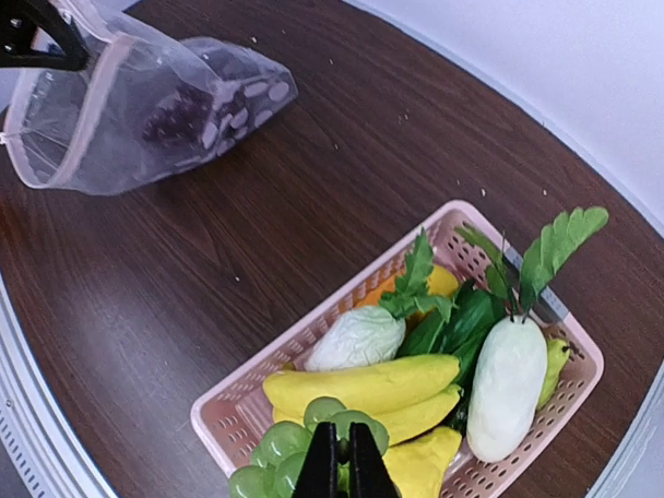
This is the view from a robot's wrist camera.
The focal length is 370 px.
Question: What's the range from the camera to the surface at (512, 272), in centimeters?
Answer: I'd say 28.8 centimeters.

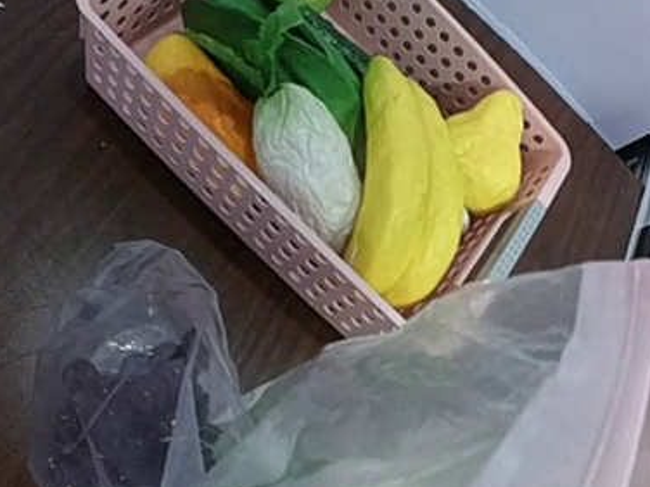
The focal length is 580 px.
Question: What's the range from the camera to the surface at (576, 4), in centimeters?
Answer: I'd say 53.1 centimeters.

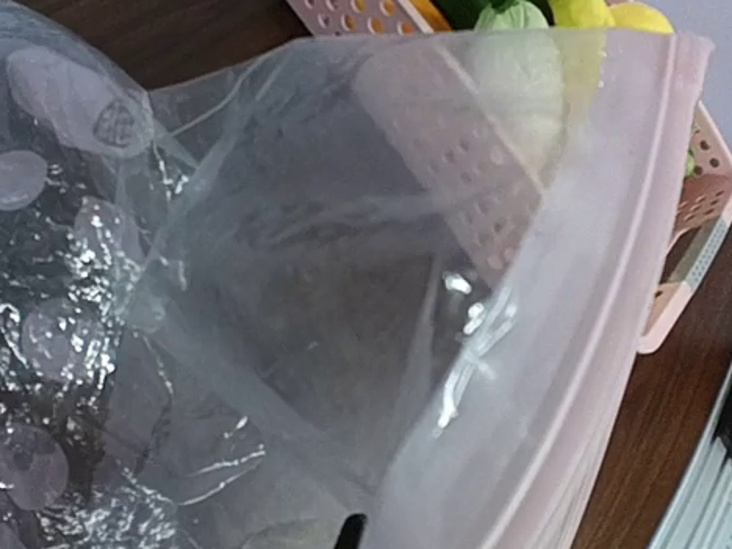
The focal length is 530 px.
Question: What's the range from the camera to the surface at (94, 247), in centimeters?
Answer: I'd say 20.9 centimeters.

